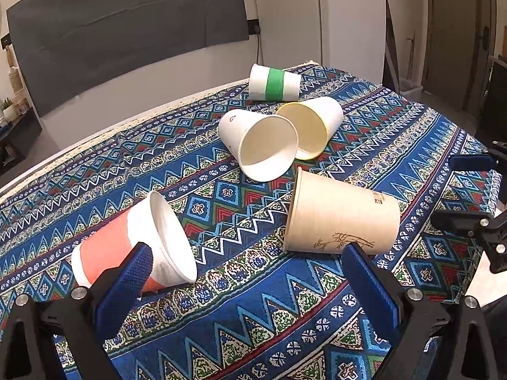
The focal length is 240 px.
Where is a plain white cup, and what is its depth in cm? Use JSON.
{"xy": [315, 118], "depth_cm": 25.0}
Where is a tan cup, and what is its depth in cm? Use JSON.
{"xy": [332, 214], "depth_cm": 15.4}
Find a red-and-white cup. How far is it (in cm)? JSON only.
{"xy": [150, 221], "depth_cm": 14.3}
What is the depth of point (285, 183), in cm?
26.3
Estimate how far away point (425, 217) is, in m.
0.20
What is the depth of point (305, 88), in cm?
45.7
